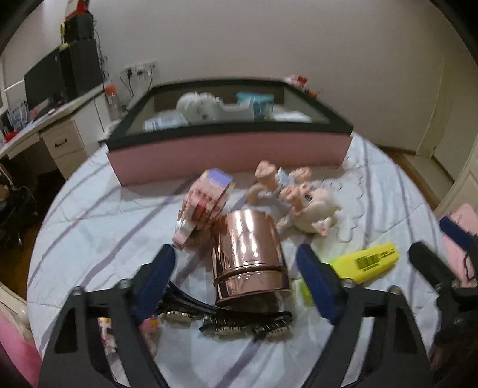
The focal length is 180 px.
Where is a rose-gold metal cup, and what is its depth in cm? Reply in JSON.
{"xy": [248, 258], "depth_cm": 9.5}
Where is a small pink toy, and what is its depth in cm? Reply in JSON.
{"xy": [205, 201], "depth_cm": 11.1}
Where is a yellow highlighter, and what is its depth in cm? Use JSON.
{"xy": [362, 266], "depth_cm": 10.7}
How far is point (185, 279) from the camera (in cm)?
11.7
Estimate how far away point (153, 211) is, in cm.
15.8
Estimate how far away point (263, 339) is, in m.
0.088
